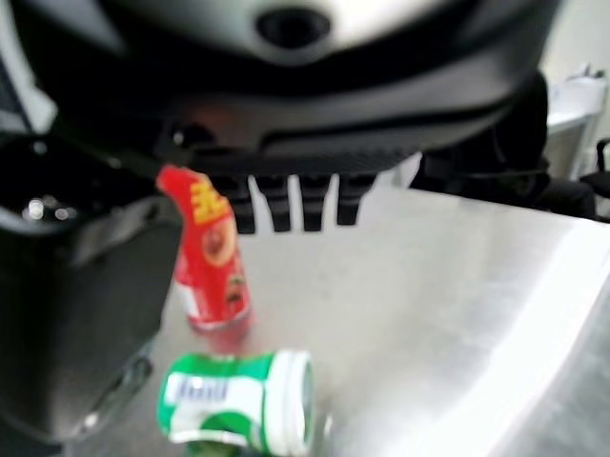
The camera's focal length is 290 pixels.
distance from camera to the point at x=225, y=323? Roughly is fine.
~260 mm
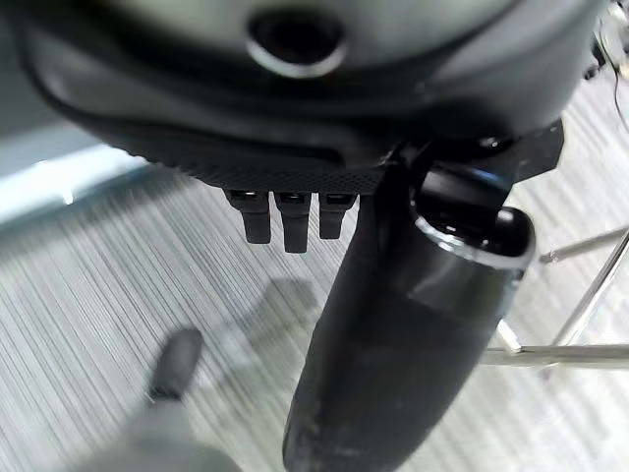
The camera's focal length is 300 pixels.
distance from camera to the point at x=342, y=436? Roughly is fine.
~83 mm
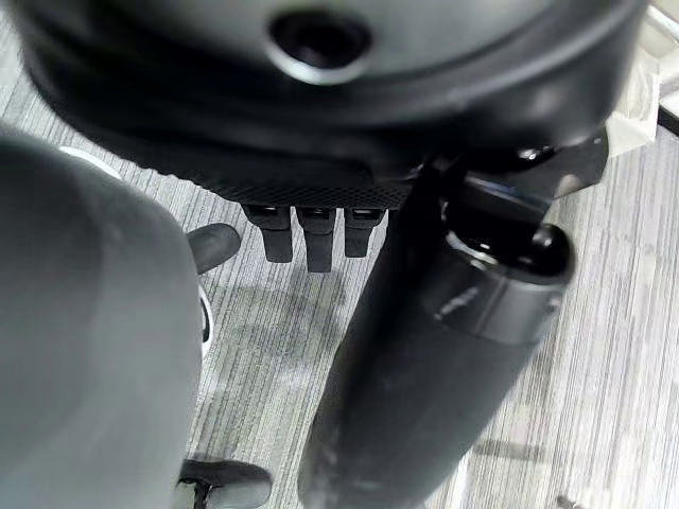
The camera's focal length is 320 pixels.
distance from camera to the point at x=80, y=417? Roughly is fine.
~125 mm
